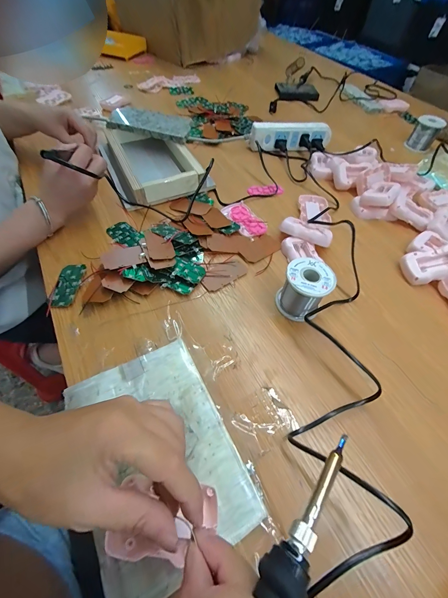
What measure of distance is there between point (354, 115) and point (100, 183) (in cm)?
80.0

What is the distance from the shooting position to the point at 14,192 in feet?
1.587

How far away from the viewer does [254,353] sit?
13.02 inches

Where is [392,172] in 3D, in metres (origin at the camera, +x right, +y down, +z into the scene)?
(0.360, -0.271, 0.556)

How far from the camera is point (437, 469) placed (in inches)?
10.77

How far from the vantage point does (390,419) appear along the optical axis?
297 mm

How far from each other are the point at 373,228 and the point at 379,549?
46.3 centimetres

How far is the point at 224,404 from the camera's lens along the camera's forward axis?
0.291m

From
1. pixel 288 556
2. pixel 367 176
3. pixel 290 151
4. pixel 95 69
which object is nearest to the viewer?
pixel 288 556

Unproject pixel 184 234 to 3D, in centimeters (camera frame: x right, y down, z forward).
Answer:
(-6.4, -10.3, 41.6)

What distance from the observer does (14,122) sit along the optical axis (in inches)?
20.10

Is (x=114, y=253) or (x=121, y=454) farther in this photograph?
(x=114, y=253)

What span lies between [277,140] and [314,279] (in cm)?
45.7

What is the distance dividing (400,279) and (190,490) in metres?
0.432

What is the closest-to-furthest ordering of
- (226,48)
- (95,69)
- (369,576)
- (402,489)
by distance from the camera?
(369,576)
(402,489)
(95,69)
(226,48)

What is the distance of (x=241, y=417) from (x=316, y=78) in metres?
1.203

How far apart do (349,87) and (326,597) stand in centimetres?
119.6

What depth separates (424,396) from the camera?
0.316 m

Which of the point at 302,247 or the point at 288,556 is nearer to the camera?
the point at 288,556

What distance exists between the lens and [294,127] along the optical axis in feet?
1.981

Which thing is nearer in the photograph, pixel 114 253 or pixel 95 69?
pixel 114 253

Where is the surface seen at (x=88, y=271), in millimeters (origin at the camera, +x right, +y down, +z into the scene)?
(-199, -40, 383)

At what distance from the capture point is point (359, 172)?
529mm
